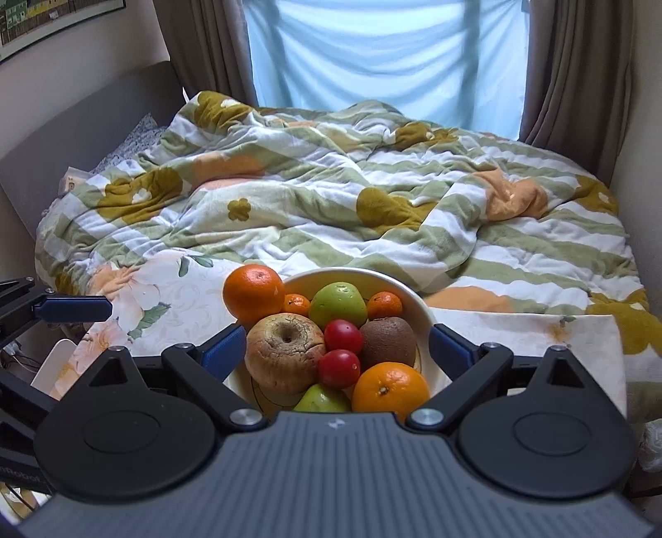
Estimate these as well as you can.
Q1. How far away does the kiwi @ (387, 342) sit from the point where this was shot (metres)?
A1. The kiwi @ (387, 342) sits about 0.242 metres away.

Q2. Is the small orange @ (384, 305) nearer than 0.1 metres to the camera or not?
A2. No.

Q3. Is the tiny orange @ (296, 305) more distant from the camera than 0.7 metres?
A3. No.

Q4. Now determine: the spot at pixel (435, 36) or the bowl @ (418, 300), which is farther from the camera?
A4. The spot at pixel (435, 36) is deeper.

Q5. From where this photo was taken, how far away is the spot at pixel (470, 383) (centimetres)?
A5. That's 6.9 centimetres.

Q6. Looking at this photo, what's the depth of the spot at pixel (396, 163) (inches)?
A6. Roughly 34.4 inches from the viewpoint.

